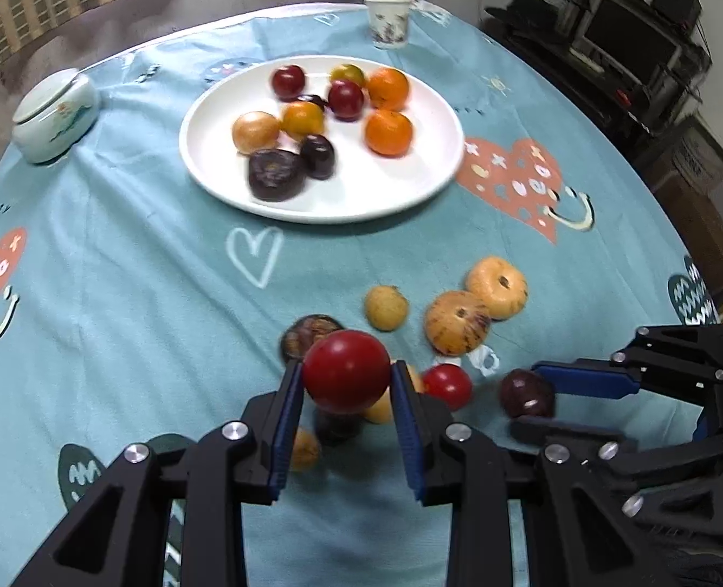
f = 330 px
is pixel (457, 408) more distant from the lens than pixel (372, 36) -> No.
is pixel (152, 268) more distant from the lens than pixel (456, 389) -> Yes.
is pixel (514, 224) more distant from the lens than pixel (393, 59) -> No.
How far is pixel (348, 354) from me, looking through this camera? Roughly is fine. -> 0.11 metres.
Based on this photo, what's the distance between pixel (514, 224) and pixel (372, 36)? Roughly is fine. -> 0.38 metres.
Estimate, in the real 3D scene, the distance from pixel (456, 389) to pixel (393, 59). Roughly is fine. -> 0.42 metres.
